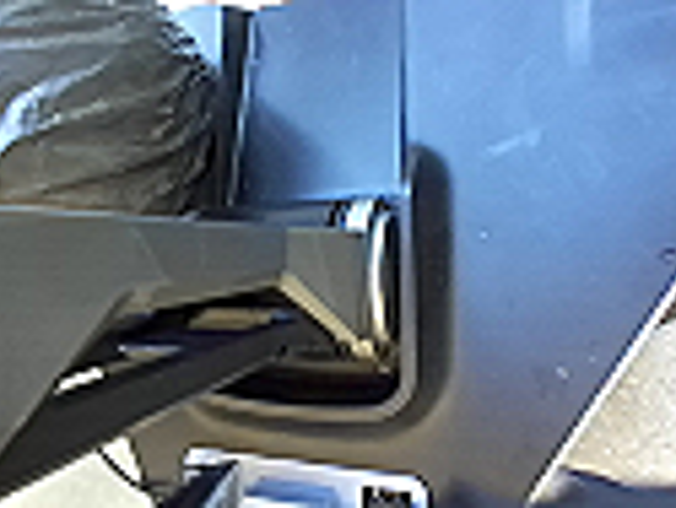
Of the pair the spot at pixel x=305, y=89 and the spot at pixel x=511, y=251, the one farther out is the spot at pixel x=305, y=89.
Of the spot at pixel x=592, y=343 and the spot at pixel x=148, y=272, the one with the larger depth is the spot at pixel x=592, y=343.
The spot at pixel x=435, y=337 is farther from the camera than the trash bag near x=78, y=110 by 0.067 m.
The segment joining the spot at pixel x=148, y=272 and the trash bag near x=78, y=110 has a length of 0.201 m.
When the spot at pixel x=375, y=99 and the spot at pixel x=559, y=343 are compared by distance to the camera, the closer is the spot at pixel x=559, y=343.
